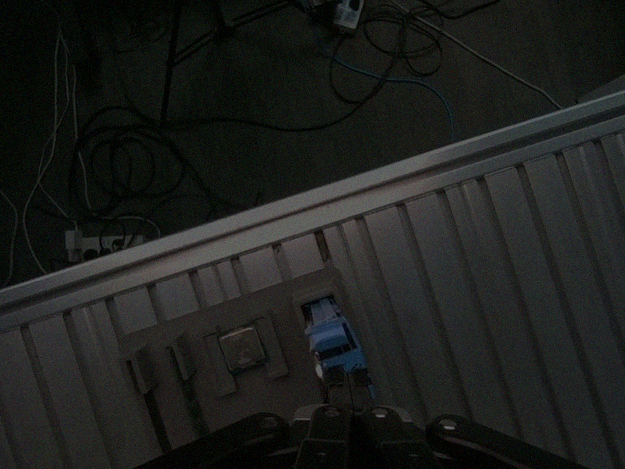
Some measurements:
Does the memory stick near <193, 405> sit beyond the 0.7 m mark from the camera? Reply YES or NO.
NO
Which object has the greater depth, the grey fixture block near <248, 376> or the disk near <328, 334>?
grey fixture block
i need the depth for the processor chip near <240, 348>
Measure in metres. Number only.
0.328
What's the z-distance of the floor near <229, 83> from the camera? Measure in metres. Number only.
1.173
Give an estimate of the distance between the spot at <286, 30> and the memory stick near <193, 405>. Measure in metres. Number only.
1.158
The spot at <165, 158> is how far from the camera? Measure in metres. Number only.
1.165
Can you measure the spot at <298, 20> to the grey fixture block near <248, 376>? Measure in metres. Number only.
1.158
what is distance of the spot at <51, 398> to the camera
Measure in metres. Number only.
0.340
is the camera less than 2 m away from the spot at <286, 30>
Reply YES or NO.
YES
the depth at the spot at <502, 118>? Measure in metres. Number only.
1.197
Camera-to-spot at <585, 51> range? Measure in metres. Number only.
1.207
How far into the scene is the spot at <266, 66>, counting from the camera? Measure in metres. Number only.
1.176
